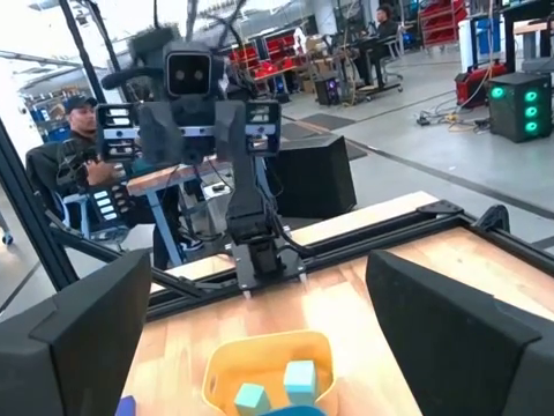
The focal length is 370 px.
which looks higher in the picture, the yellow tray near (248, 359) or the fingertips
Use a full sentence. The fingertips are higher in the picture.
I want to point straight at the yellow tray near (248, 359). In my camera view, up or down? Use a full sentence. In the camera picture, the jaws need to travel toward the yellow tray by going down.
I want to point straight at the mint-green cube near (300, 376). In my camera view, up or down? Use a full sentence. In the camera picture, the jaws need to travel toward the mint-green cube near (300, 376) by going down.
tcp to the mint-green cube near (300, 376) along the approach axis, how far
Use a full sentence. The approach-axis offset between the TCP and the mint-green cube near (300, 376) is 21.7 cm.
